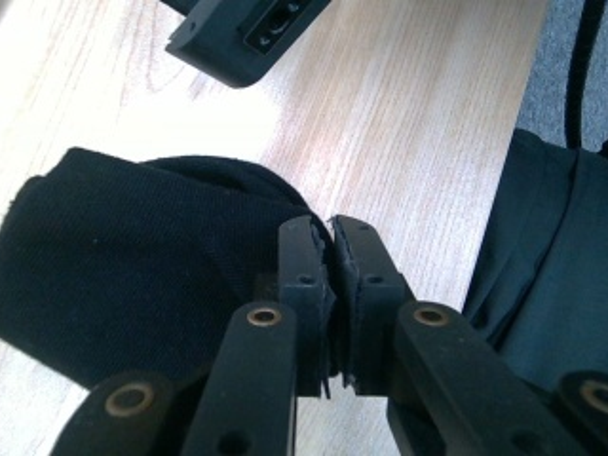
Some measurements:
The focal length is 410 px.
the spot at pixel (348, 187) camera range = 0.15 m
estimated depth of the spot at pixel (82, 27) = 0.15 m
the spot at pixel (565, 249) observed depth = 0.22 m
